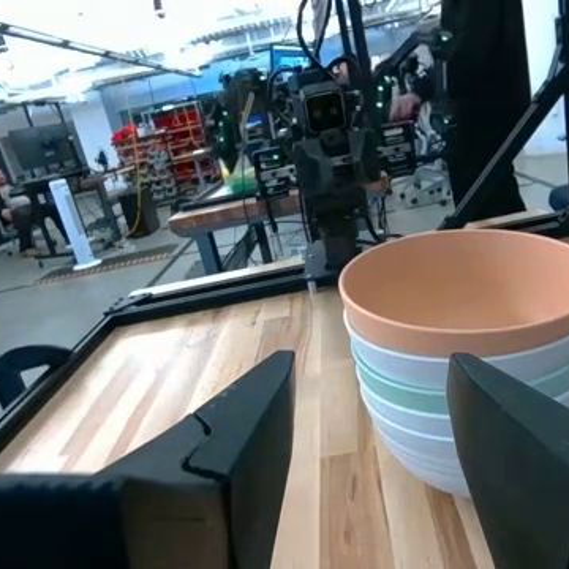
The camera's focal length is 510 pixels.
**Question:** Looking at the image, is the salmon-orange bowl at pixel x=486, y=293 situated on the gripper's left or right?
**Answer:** right

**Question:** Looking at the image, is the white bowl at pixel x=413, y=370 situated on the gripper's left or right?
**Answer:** right

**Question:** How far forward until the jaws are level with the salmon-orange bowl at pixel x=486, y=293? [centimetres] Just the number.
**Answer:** 24

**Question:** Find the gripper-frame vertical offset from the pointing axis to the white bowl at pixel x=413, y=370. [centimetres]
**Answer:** 7 down

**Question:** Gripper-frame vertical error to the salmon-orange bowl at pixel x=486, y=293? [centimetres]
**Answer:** 7 down

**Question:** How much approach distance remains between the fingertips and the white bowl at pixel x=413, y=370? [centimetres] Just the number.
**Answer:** 14

